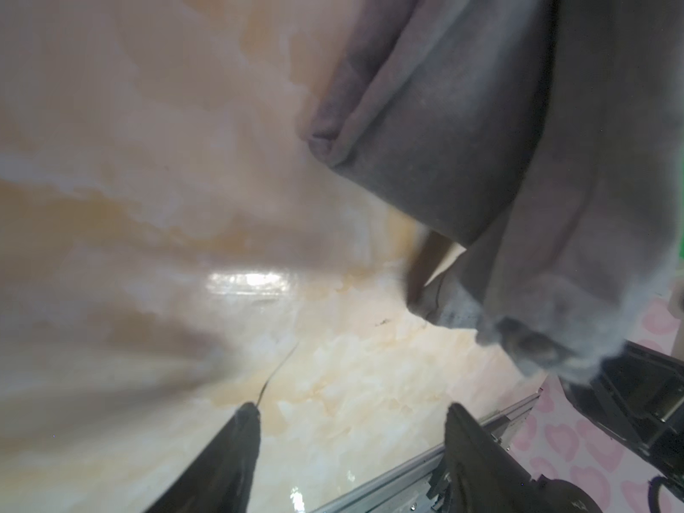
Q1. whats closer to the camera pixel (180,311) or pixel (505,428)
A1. That would be pixel (180,311).

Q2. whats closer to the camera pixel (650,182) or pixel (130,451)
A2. That would be pixel (650,182).

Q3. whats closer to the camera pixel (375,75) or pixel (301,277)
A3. That would be pixel (375,75).

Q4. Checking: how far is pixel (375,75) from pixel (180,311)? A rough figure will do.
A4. That's roughly 8 centimetres.

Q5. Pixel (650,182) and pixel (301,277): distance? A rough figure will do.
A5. Looks like 10 centimetres.

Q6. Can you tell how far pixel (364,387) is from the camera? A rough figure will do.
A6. It's roughly 16 centimetres from the lens.

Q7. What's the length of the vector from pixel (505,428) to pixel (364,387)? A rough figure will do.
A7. Roughly 44 centimetres in a straight line.

